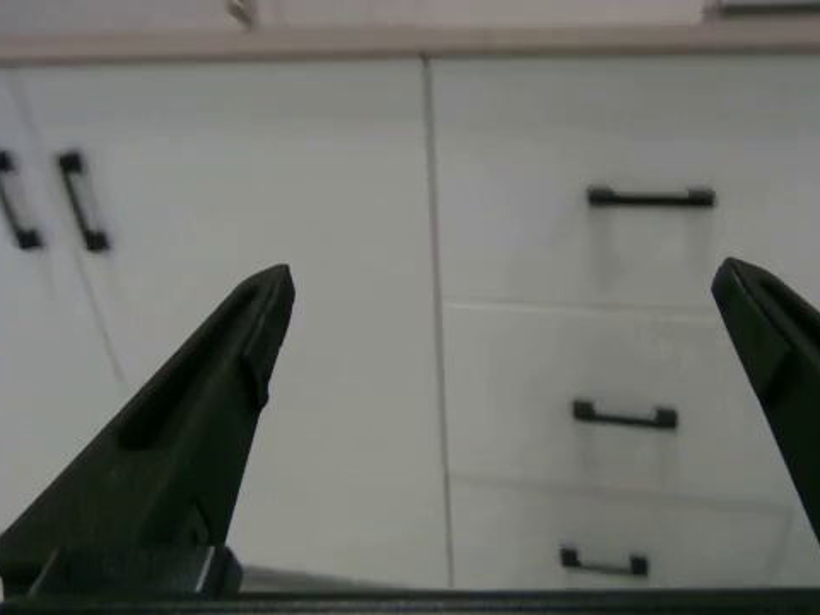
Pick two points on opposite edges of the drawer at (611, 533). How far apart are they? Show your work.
Physical size ≈ 37.4 cm
Endpoints: (453, 533), (783, 533)
Size in the image = 783 - 453 = 330 px
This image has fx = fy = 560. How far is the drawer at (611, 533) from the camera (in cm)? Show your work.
Depth = focal length * physical size / size in the image = 560 * 37.4 / 330 = 63.5 cm
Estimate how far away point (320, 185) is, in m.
0.53
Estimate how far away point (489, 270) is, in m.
0.53
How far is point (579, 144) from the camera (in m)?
0.47
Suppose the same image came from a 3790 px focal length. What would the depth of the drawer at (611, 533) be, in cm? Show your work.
Depth = focal length * physical size / size in the image = 3790 * 37.4 / 330 = 429.5 cm
